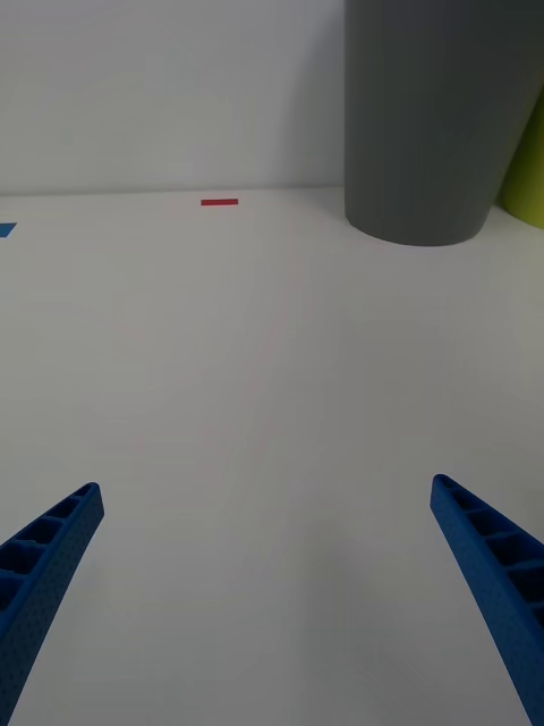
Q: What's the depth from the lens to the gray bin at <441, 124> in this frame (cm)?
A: about 38.3 cm
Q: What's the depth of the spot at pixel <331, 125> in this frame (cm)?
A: about 54.6 cm
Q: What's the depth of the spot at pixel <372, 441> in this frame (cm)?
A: about 26.7 cm
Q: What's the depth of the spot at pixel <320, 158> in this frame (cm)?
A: about 57.1 cm
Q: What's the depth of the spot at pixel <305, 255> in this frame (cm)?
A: about 44.6 cm
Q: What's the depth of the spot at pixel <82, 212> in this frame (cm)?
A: about 52.4 cm
